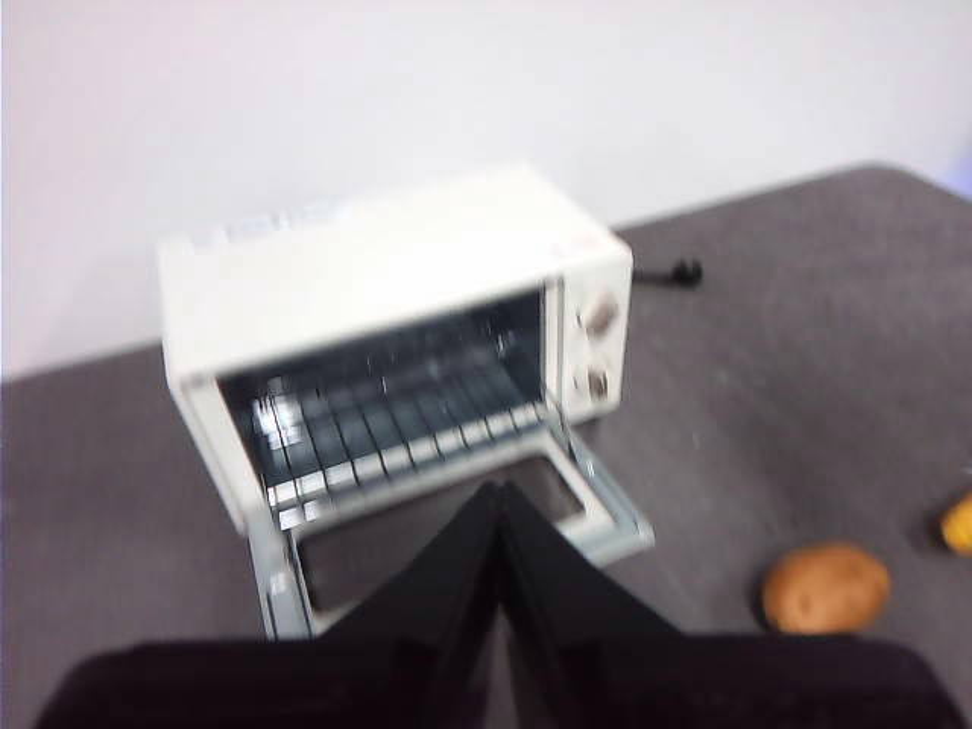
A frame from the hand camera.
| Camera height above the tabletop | 50 centimetres. |
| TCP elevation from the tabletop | 39 centimetres. |
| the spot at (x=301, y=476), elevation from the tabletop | 5 centimetres. |
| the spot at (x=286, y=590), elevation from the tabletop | 5 centimetres. |
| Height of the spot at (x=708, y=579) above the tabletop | 0 centimetres. |
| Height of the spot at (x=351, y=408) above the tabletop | 4 centimetres. |
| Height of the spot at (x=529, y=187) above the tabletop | 21 centimetres. |
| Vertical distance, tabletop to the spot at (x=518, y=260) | 21 centimetres. |
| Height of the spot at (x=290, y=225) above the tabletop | 20 centimetres. |
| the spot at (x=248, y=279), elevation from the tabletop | 21 centimetres. |
